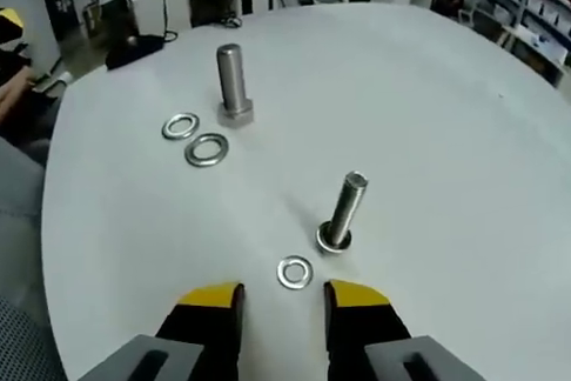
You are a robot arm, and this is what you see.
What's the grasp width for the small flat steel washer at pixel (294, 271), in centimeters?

Around 2.0 cm across.

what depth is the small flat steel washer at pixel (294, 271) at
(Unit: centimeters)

It's 13.0 cm away.

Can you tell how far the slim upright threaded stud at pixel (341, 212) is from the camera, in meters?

Roughly 0.106 m.

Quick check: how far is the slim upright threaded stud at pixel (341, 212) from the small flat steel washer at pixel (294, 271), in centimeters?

Around 4.8 cm.

